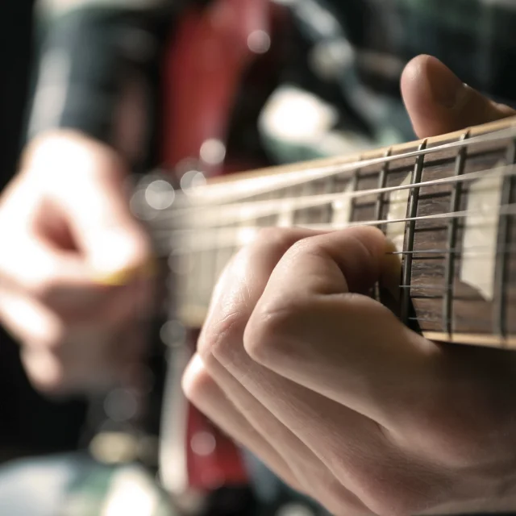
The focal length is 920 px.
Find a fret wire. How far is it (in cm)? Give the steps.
Location: (452, 243)
Endpoints: (446, 332), (465, 132)
Apparent size = sqrt((465 - 446)**2 + (332 - 132)**2) = 201 px
True size ~ 4.7 cm
Depth = focal length * true size / apparent size = 920 * 4.7 / 201 = 21.5 cm
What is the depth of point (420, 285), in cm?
22.0
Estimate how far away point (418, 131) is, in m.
0.23
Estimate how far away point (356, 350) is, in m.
0.21
